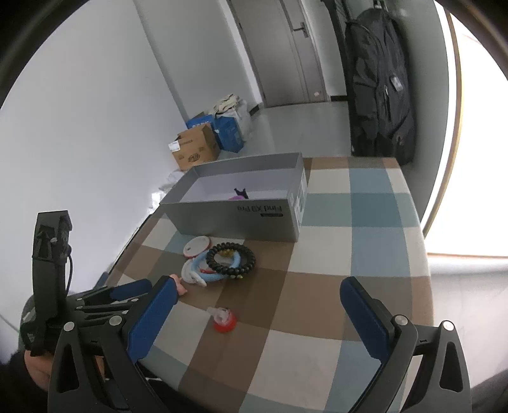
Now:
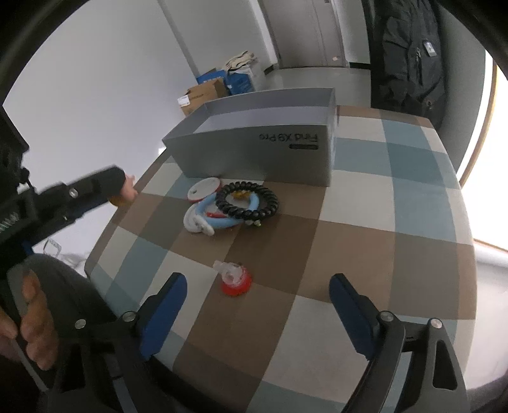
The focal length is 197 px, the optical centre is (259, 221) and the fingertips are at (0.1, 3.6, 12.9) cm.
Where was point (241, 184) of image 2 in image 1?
[226, 244]
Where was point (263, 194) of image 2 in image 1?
[244, 252]
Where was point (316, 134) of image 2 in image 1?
[280, 205]
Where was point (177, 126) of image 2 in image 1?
[171, 190]
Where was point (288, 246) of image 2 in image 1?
[263, 293]
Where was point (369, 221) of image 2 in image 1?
[329, 269]
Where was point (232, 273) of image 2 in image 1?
[221, 315]
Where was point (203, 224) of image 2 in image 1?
[197, 278]
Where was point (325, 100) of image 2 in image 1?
[293, 165]
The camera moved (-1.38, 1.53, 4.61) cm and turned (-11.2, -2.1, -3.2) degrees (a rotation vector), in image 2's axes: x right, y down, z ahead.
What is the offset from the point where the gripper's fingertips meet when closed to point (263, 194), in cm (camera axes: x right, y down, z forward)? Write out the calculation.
Match in image 1: (244, 252)
Lens distortion: small
Without the rotation = (244, 252) rotated by (11.2, 2.1, 3.2) degrees = (251, 213)
Disparity in y = 213 - 194 = 19 px
Pixels from centre = 213 - 221 = -8 px
Depth = (focal length * move down - pixels from centre * move ahead) / disparity = (197 * 1.53 - (-8) * 4.61) / 19 = (301.41 - (-36.88)) / 19 = 338.29 / 19 = 17.8 cm
Right of the camera = (x - centre x) * depth / focal length = (263 - 259) * 17.8 / 197 = 0.4 cm
Down from the camera = (y - centre y) * depth / focal length = (194 - 221) * 17.8 / 197 = -2.4 cm
Offset = (right, down, depth) - fingertips = (0.4, -2.4, 17.8) - (0.1, 3.6, 12.9) = (0.3, -6.0, 4.9) cm
Between the fingers? no
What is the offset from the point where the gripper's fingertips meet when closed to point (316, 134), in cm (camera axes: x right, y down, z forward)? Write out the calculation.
Match in image 1: (280, 205)
Lens distortion: too large to triangulate
Estimated depth ~ 13.0 cm
Right of the camera ~ 4.2 cm
Down from the camera ~ -6.4 cm
Offset = (right, down, depth) - fingertips = (4.2, -6.4, 13.0) - (0.1, 3.6, 12.9) = (4.1, -10.0, 0.1) cm
Between the fingers? no
